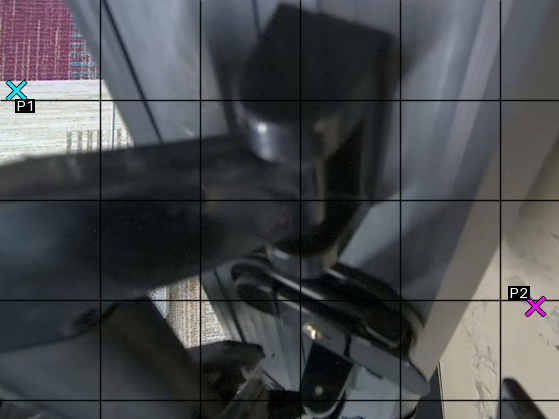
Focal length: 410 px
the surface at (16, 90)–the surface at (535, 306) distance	30.3 inches.
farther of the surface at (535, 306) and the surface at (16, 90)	The surface at (16, 90).
